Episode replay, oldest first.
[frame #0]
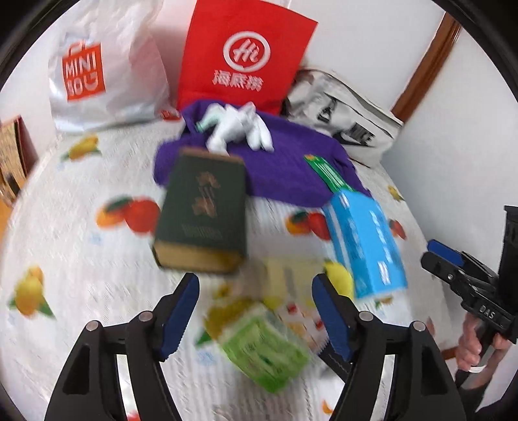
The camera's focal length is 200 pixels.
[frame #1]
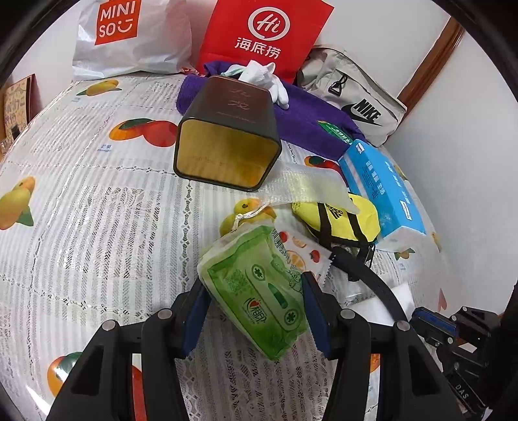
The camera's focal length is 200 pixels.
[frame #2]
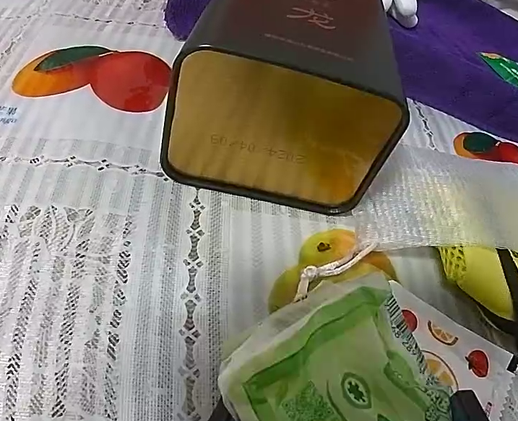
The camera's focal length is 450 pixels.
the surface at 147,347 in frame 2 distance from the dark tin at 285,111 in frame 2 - 88mm.
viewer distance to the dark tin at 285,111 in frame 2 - 148mm.
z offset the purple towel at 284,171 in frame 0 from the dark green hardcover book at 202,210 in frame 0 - 160mm.
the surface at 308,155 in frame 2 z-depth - 162mm.
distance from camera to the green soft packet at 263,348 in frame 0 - 141mm.
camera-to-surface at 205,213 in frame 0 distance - 164mm.
